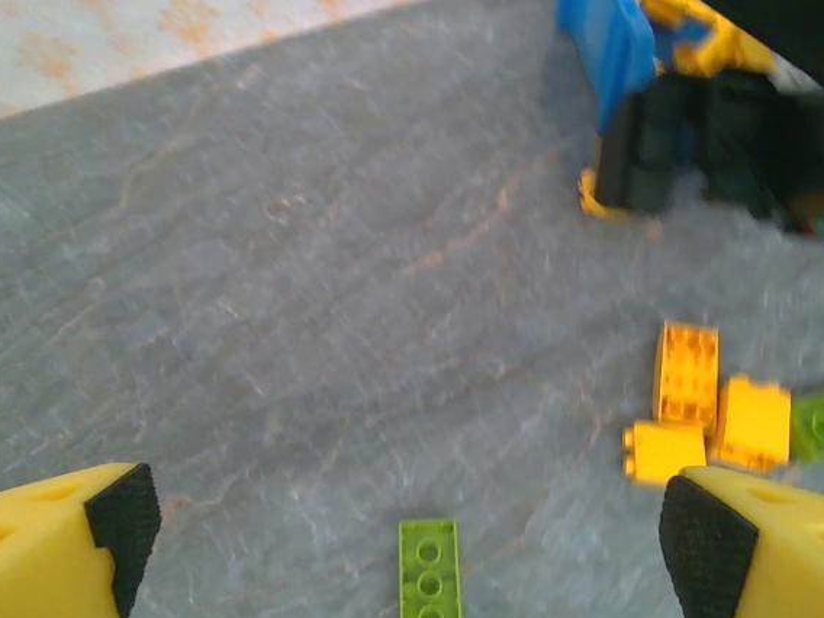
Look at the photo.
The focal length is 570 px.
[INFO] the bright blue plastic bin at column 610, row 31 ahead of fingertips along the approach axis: 385 millimeters.
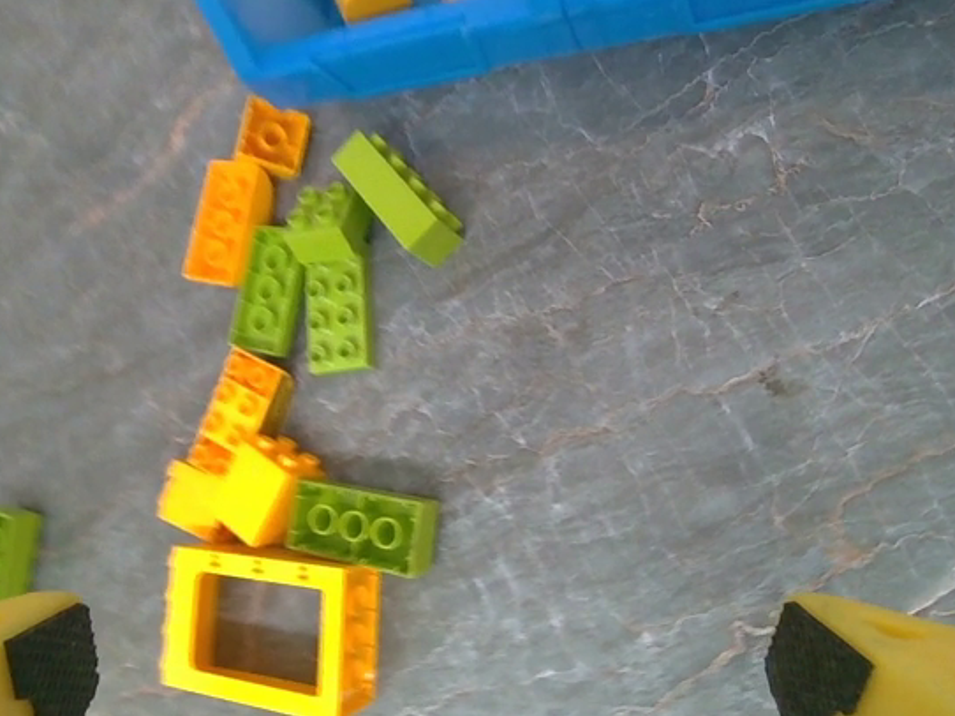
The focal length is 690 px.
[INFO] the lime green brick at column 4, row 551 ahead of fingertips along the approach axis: 239 millimeters.
